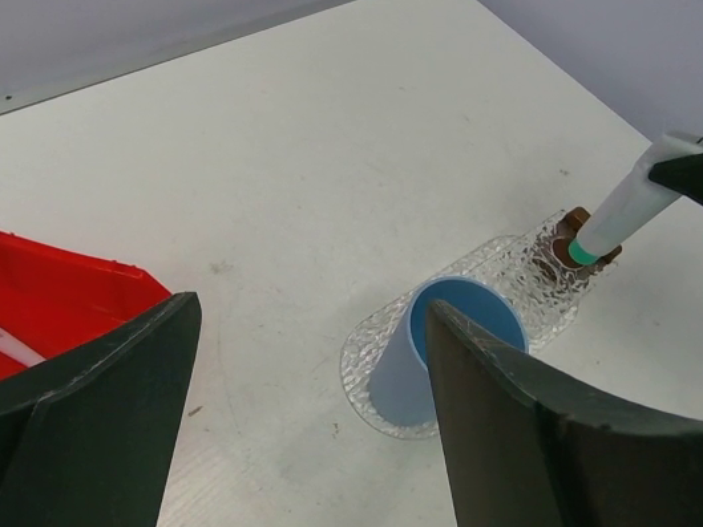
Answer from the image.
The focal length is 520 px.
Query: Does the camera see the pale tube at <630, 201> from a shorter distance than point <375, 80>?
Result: yes
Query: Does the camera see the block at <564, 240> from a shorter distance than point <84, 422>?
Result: no
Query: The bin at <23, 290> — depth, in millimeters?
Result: The depth is 399 mm.
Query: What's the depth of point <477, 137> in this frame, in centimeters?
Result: Looks like 65.9 cm.
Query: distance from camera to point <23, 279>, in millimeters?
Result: About 386 mm from the camera.
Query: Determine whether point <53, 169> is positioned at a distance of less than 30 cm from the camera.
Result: no
